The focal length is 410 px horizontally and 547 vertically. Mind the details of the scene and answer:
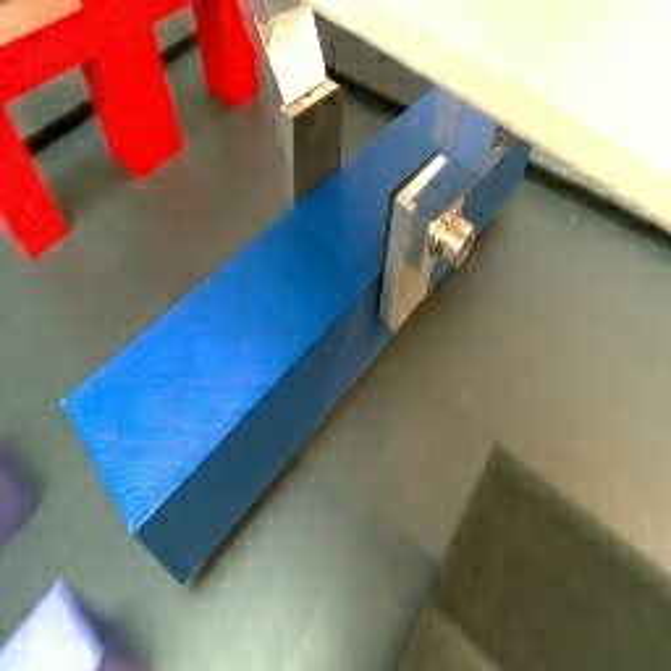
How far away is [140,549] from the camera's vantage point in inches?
5.28

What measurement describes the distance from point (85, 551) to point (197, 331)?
66 millimetres

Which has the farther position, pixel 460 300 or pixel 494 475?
pixel 460 300

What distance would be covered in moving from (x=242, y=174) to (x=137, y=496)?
15.6 centimetres

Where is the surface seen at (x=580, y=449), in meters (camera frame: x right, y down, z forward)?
(0.092, 0.030, 0.149)

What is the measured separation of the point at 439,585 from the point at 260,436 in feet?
0.210

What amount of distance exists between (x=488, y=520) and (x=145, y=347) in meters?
0.120

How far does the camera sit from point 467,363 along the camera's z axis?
0.167 meters

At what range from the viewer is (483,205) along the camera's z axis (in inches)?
7.67

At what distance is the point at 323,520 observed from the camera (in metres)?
0.138

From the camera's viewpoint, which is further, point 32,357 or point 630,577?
point 32,357

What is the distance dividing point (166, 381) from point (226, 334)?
2.2cm

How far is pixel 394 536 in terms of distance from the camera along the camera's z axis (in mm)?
135

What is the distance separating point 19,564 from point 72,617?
5.2 cm

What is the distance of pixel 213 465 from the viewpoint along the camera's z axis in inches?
4.74

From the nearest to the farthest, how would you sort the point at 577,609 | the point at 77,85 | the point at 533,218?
1. the point at 577,609
2. the point at 533,218
3. the point at 77,85

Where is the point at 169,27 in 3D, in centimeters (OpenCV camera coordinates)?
(-12.4, -18.3, 31.9)

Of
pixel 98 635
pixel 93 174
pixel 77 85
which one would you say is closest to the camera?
pixel 98 635

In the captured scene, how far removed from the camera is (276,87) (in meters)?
0.147

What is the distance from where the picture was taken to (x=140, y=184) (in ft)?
0.739

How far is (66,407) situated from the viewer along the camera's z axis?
0.122 meters

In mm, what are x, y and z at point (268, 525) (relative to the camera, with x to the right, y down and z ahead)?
(-20, 47, 137)

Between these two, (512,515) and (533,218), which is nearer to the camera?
(512,515)
